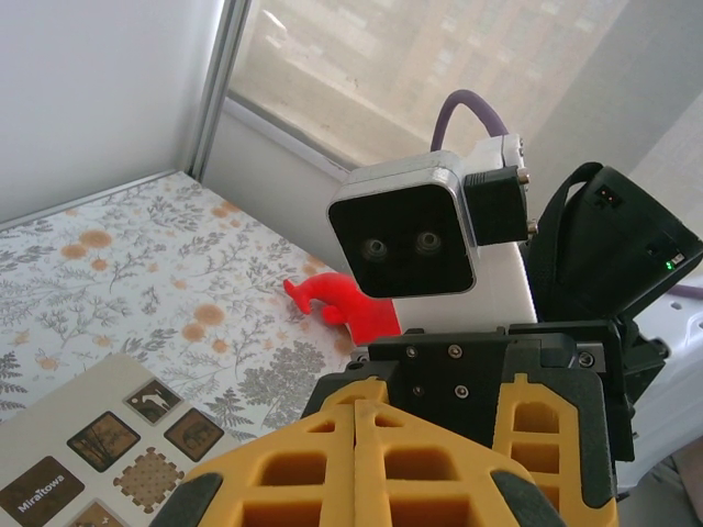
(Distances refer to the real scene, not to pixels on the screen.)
Query: what is distance between the point at (x=421, y=407) and the point at (x=98, y=211)
Result: 26.4 inches.
Query: what is distance between the point at (x=355, y=219) and the point at (x=63, y=283)
Result: 21.3 inches.
Query: what is distance between the point at (x=385, y=46) and the point at (x=412, y=123)
Result: 5.5 inches.
Query: Given 70 inches, is the point at (x=412, y=123) nearer the camera than that? Return a boolean.
Result: True
Query: In terms of distance from the camera, does the point at (x=421, y=407) exceed the point at (x=98, y=211)? Return a boolean.
Result: False
Query: I'd like the distance from the camera to the point at (x=63, y=283).
Result: 21.3 inches.
Query: Give the depth of the point at (x=355, y=219) relative to the camera.
Result: 5.5 inches.
